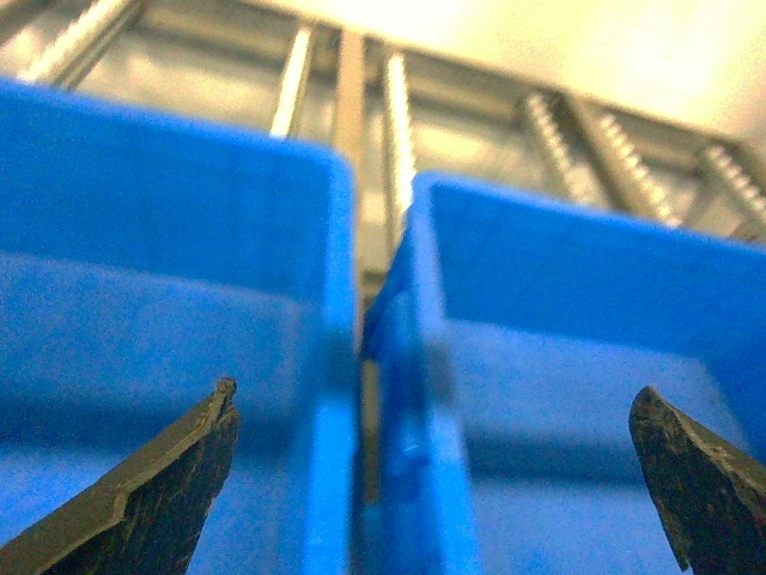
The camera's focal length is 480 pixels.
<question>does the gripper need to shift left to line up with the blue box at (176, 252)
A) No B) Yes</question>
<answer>B</answer>
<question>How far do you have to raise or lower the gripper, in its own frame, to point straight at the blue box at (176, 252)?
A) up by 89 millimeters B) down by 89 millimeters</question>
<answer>B</answer>
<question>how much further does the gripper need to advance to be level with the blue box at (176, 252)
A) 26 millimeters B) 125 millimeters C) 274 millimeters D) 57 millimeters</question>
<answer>C</answer>
